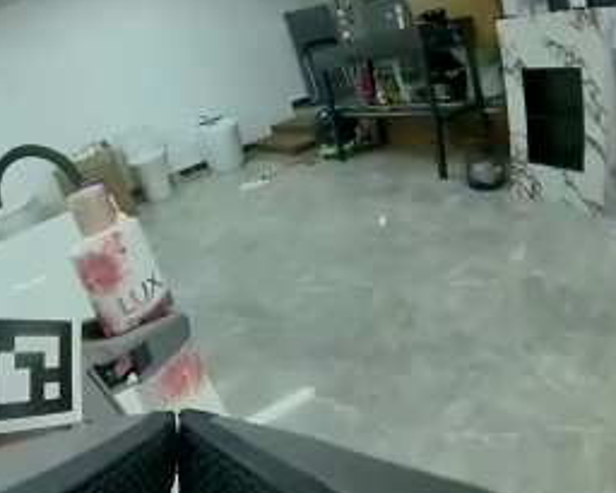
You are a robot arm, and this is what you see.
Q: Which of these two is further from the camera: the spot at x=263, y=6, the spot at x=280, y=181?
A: spot at x=263, y=6
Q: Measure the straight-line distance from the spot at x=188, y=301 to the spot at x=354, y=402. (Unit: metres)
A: 0.91
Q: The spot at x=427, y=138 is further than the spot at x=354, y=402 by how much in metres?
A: 1.73
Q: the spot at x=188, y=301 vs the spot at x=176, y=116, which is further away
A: spot at x=176, y=116
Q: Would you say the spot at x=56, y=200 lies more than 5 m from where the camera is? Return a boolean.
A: False
